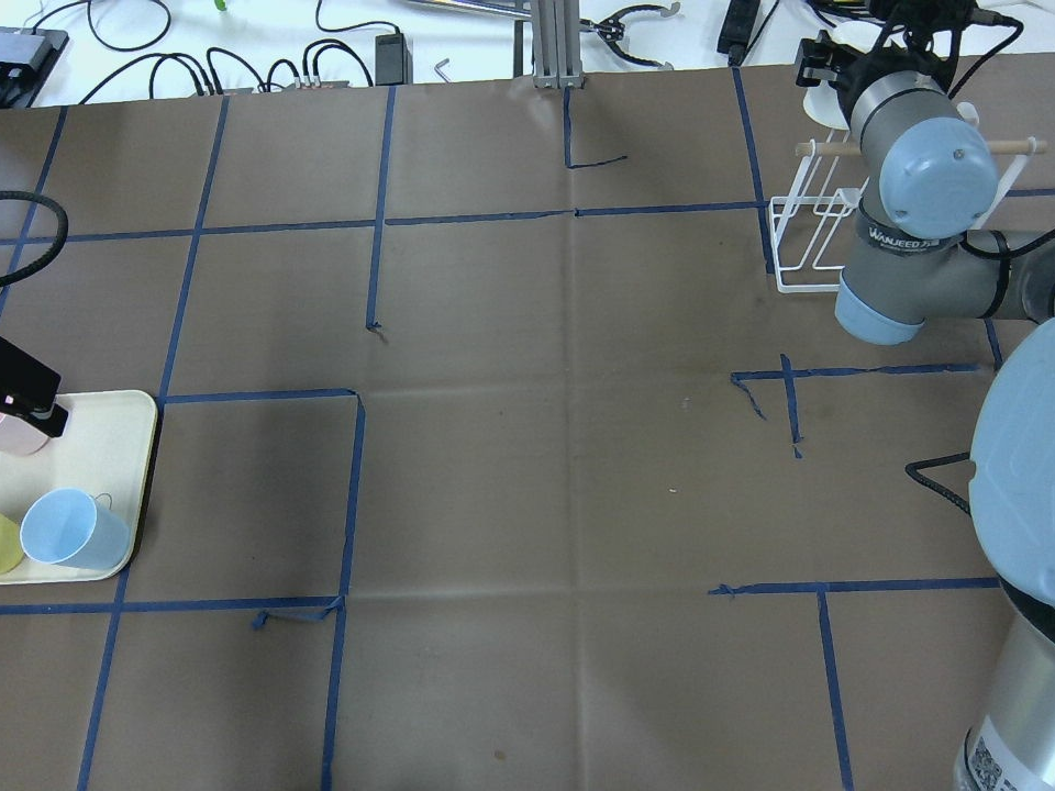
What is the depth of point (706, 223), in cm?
96.3
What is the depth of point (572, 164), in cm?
101.6
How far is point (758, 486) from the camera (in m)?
0.82
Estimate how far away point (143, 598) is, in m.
0.81
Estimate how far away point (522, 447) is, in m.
0.86
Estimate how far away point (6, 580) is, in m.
0.82
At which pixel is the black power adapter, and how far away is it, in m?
(393, 60), 1.205 m
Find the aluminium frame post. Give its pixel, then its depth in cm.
(555, 23), 97.0 cm
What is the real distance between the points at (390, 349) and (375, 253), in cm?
14.6
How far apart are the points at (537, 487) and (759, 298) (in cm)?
34.9
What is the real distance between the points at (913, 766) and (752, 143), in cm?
74.0
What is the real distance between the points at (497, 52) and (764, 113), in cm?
44.5
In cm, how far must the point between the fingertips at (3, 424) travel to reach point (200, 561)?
30.1
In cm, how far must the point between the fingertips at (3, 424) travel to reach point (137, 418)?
33.8
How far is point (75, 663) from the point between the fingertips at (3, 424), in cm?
34.3
